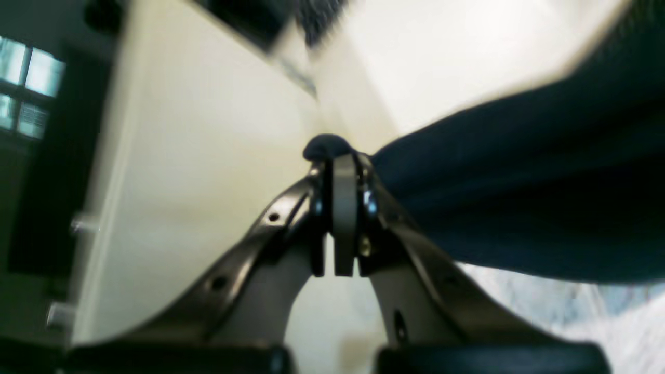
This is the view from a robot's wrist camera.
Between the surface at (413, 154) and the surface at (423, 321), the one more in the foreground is the surface at (423, 321).
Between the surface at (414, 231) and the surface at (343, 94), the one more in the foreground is the surface at (414, 231).
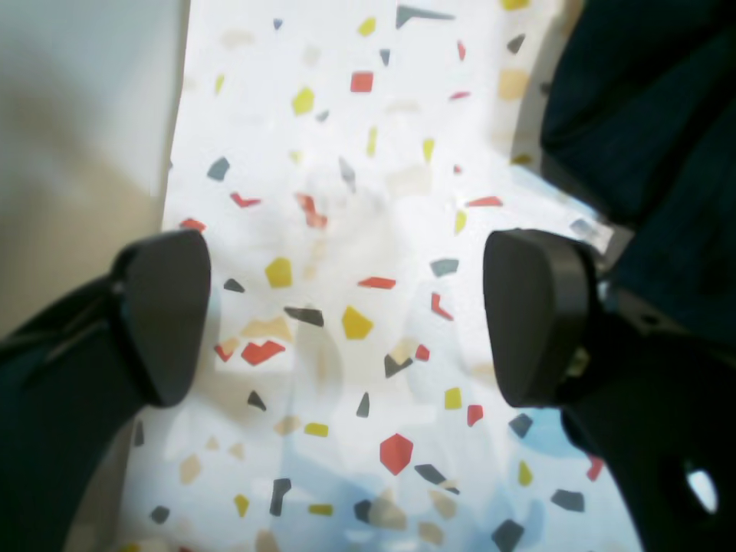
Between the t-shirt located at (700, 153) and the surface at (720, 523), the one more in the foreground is the surface at (720, 523).
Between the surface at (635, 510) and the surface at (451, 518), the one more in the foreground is the surface at (635, 510).
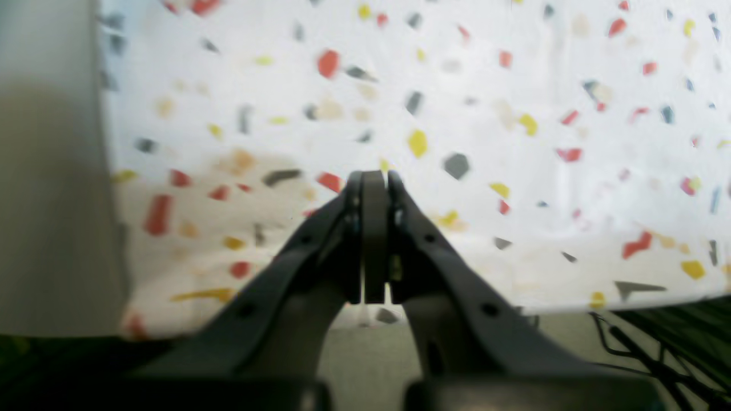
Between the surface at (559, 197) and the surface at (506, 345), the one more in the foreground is the surface at (506, 345).
